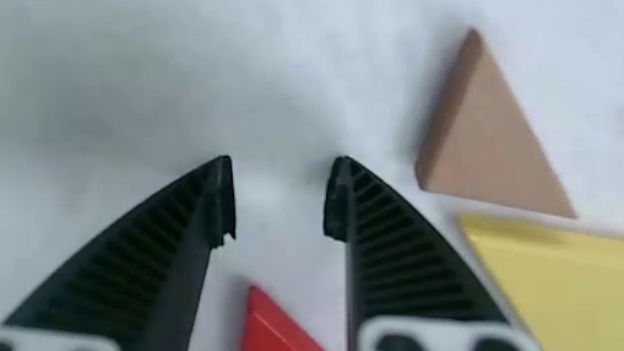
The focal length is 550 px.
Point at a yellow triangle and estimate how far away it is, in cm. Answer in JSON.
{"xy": [566, 280], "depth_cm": 12.2}
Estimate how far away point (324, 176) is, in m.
0.123
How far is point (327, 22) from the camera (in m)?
0.106
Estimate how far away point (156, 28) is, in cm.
10.9
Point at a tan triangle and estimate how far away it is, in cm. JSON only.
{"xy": [487, 134], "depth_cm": 10.6}
